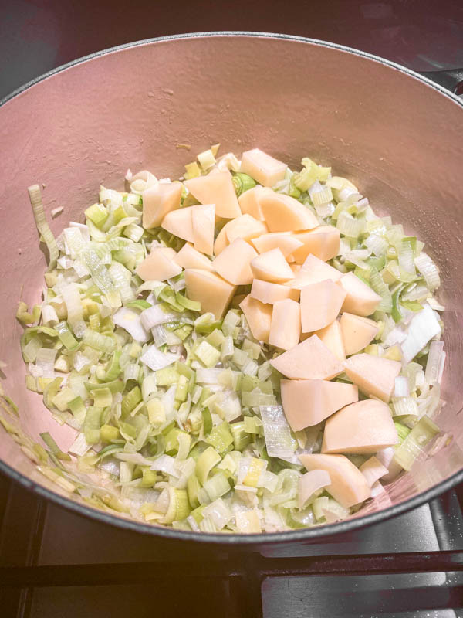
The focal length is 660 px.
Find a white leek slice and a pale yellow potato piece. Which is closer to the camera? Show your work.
White leek slice: pixel (420, 333), depth ≈ 33.4 cm
Pale yellow potato piece: pixel (359, 429), depth ≈ 29.2 cm
Comparison: 29.2 < 33.4
Closer to the camera: pale yellow potato piece
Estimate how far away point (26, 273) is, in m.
0.34
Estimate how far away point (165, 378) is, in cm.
32.4
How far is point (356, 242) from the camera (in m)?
0.36
